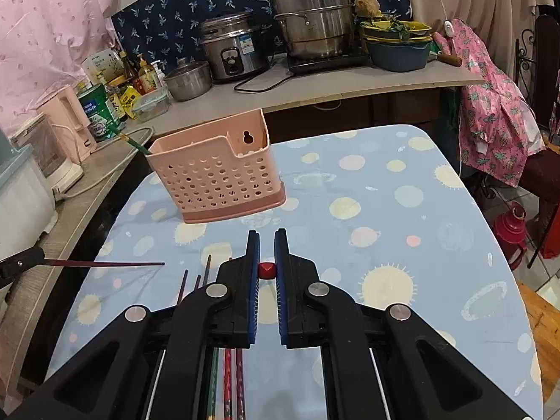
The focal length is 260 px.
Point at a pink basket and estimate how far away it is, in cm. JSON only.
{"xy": [218, 169], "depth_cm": 37.7}
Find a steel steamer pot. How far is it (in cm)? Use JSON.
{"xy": [312, 3], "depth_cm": 68.7}
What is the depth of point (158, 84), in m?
1.083
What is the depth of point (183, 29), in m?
1.083
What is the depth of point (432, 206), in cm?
32.6
